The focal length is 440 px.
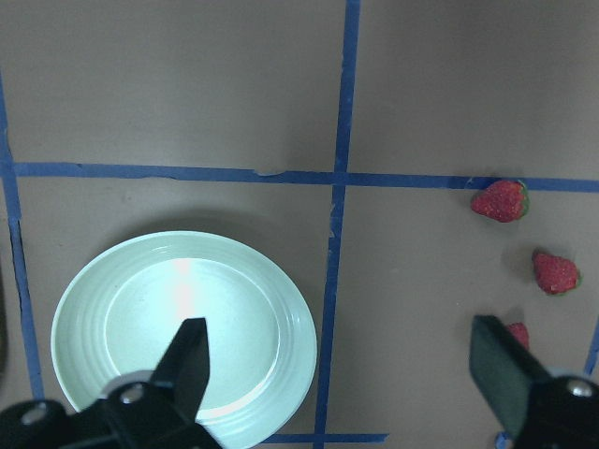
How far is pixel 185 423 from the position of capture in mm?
83

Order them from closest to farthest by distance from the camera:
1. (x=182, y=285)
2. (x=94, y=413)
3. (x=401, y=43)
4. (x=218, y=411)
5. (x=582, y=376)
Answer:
(x=94, y=413), (x=401, y=43), (x=182, y=285), (x=218, y=411), (x=582, y=376)

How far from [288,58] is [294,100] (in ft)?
0.09

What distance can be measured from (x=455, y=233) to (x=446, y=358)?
11.3cm

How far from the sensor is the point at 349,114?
0.31 metres

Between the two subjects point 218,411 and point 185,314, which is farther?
point 218,411

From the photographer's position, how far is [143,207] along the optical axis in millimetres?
323

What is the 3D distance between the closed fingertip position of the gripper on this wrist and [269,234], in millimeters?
183

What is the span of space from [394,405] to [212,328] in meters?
0.17

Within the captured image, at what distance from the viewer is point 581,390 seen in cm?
9.7

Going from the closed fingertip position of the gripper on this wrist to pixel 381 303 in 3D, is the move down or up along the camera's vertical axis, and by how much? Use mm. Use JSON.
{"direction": "down", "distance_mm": 27}

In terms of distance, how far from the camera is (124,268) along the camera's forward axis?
1.056ft

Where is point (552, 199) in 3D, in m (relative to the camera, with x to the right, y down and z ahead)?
(0.193, -0.019, 0.343)

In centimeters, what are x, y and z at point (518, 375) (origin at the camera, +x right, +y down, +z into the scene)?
(5.4, 3.9, 11.1)

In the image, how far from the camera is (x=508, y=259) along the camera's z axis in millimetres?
354

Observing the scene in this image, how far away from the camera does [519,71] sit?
31.3 centimetres

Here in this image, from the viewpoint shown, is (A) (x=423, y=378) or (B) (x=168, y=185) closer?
(B) (x=168, y=185)

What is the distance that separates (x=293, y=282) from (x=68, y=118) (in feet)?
0.66

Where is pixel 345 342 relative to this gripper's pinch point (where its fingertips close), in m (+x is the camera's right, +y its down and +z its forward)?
(0.021, 0.061, 0.207)

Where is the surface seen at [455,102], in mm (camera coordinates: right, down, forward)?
(107, -88, 316)

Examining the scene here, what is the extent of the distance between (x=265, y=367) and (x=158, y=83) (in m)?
0.23

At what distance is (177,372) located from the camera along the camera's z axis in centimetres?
11.1

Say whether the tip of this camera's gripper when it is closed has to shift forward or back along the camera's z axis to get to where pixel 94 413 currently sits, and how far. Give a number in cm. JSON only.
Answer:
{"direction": "back", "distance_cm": 6.0}

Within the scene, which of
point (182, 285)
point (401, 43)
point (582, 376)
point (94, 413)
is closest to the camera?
point (94, 413)

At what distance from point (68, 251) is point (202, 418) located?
17.4 centimetres

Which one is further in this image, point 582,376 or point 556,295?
point 582,376

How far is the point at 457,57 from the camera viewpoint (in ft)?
1.01
